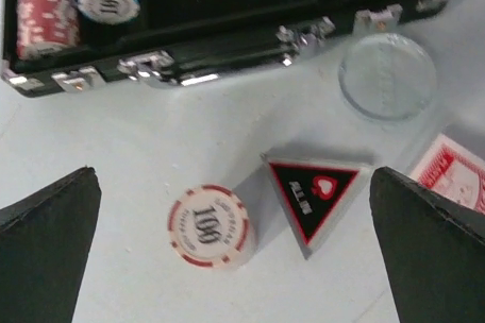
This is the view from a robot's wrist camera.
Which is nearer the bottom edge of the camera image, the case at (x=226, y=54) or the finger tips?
the finger tips

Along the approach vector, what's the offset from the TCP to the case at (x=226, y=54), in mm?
about 144mm

